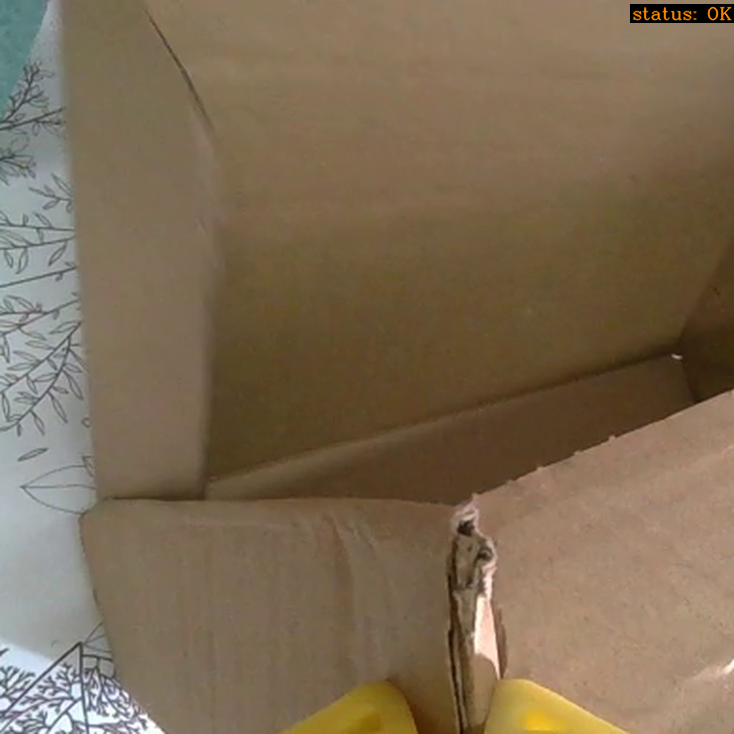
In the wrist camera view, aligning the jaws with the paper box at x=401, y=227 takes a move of 14 mm to the left and 39 mm up.
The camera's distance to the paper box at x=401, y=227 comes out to 210 mm.
